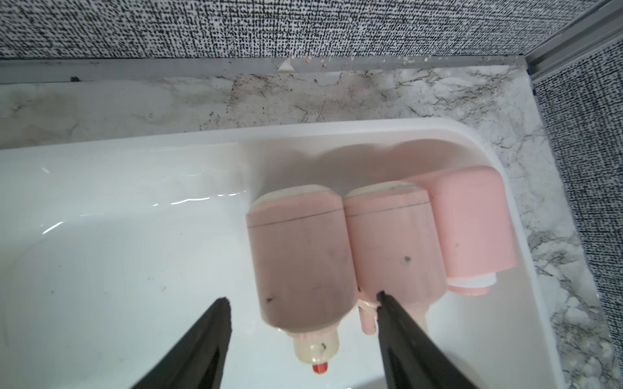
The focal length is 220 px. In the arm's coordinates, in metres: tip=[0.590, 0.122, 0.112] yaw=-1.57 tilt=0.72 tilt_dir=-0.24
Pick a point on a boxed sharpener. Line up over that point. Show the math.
Boxed sharpener: pixel (303, 262)
Going straight down, the gripper lands at: (303, 311)
Gap right in the picture ≈ -0.001 m
Gap up in the picture ≈ 0.020 m
Picture right, in the arm's axes = (cos(yaw), sin(yaw)) = (cos(-1.57), sin(-1.57)) = (0.001, -1.000)
Picture up, in the arm's axes = (-sin(yaw), cos(yaw)) = (1.000, 0.001)
Move = gap right × picture right + gap up × picture up = -0.001 × (0.001, -1.000) + 0.020 × (1.000, 0.001) = (0.020, 0.001) m
Goal = tip + move = (0.590, 0.122) + (0.020, 0.001) = (0.610, 0.123) m
Length of the move = √(0.020² + 0.001²) = 0.02002 m
Lined up already (within 0.02 m)? 0.02002 ≥ 0.02, so no
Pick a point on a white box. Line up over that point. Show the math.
White box: pixel (134, 141)
Going straight down, the gripper lands at: (303, 311)
Gap right in the picture ≈ -0.085 m
Gap up in the picture ≈ 0.074 m
Picture right, in the arm's axes = (cos(yaw), sin(yaw)) = (cos(-1.57), sin(-1.57)) = (0.001, -1.000)
Picture up, in the arm's axes = (-sin(yaw), cos(yaw)) = (1.000, 0.001)
Move = gap right × picture right + gap up × picture up = -0.085 × (0.001, -1.000) + 0.074 × (1.000, 0.001) = (0.074, 0.085) m
Goal = tip + move = (0.590, 0.122) + (0.074, 0.085) = (0.664, 0.207) m
Length of the move = √(0.074² + 0.085²) = 0.113 m
Lined up already (within 0.02 m)? 0.113 ≥ 0.02, so no
